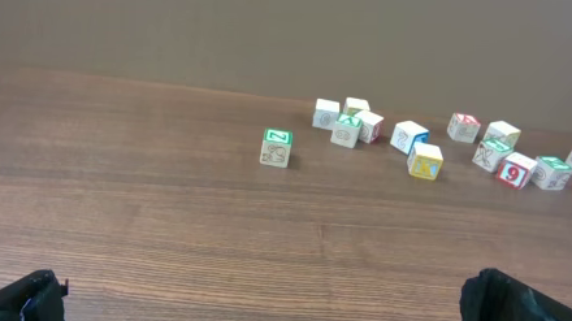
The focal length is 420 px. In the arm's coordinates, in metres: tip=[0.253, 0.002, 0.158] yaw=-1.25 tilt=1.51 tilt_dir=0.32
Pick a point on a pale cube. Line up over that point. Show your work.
Pale cube: pixel (276, 150)
Spot straight below the gripper: below the picture
Error right in the picture ≈ 0.027 m
Error up in the picture ≈ 0.329 m
Picture right, in the arm's axes = (cos(yaw), sin(yaw)) = (cos(-1.25), sin(-1.25)) = (0.315, -0.949)
Picture up, in the arm's axes = (-sin(yaw), cos(yaw)) = (0.949, 0.315)
Move = error right · picture right + error up · picture up = 0.027 · (0.315, -0.949) + 0.329 · (0.949, 0.315) = (0.321, 0.078) m
New position = tip + move = (0.253, 0.002) + (0.321, 0.078) = (0.574, 0.080) m
Length of the move = √(0.321² + 0.078²) = 0.330 m
Lined up before the move (within 0.02 m)? 0.330 ≥ 0.02, so no
